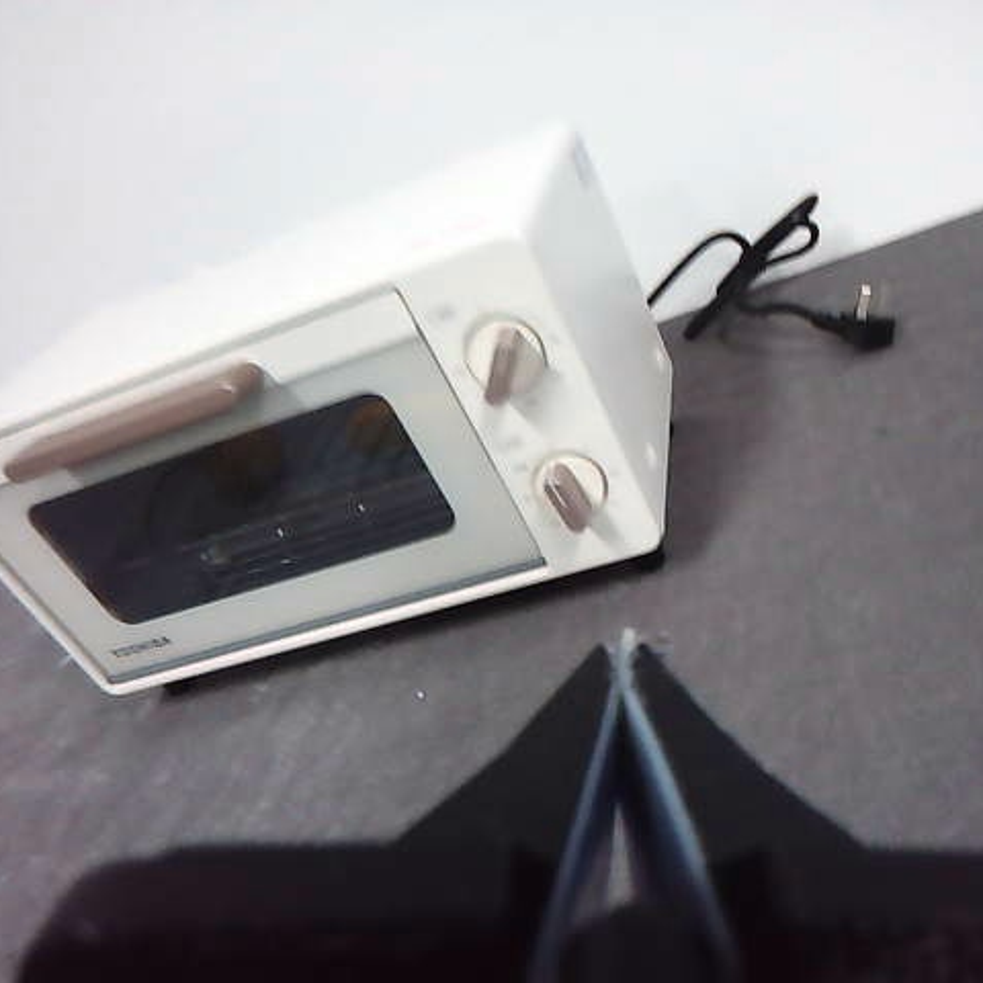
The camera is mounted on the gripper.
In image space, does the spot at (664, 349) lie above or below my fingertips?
above
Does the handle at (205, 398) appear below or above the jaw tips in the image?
above
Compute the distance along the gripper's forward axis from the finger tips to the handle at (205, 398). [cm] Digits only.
28.2
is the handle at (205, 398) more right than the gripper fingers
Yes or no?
no
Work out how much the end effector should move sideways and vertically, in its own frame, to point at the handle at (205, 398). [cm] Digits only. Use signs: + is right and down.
(-18.5, 3.9)
